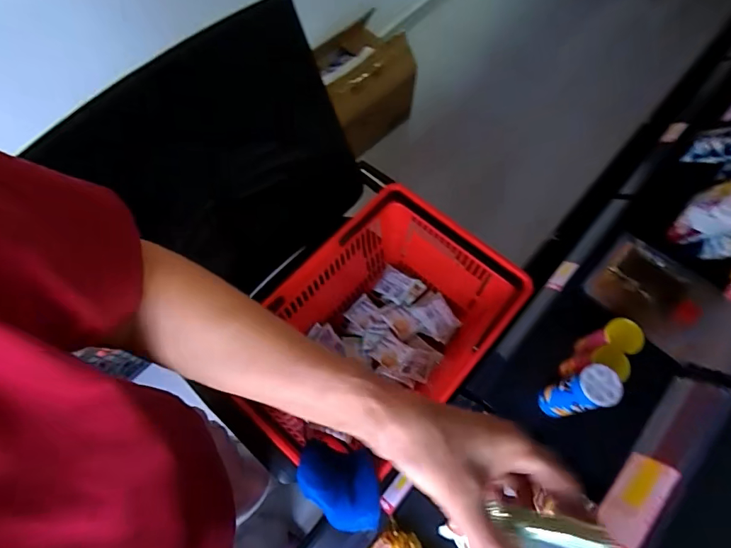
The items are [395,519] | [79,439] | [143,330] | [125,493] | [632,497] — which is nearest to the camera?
[79,439]

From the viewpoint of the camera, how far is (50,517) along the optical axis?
0.762 ft

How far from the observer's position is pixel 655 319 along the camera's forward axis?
3.130 ft

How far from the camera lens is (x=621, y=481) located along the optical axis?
0.381 metres

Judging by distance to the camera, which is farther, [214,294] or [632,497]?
[632,497]

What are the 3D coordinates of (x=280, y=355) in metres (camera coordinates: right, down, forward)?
(-0.058, 0.055, 0.300)

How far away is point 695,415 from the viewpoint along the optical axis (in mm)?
391

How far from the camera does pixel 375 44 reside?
1.472m

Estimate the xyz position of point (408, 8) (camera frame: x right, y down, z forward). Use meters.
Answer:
(0.210, -1.303, 2.154)

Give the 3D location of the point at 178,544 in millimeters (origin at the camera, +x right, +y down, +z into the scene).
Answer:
(-143, 207, 336)

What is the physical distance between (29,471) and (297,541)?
1.103m

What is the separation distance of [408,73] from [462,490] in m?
1.467

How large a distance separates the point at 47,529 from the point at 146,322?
135mm

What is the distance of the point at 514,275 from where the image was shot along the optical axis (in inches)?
29.63

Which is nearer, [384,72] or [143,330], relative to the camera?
[143,330]

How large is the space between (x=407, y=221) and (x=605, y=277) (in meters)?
0.469

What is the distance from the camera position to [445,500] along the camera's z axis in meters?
0.256

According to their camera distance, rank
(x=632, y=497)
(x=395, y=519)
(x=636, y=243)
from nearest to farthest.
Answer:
(x=632, y=497), (x=395, y=519), (x=636, y=243)

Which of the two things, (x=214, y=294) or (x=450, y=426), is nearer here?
(x=450, y=426)

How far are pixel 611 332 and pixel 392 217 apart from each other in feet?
1.568

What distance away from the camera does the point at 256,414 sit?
25.77 inches

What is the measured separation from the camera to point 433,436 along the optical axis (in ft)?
0.864

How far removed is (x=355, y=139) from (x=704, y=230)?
3.347ft
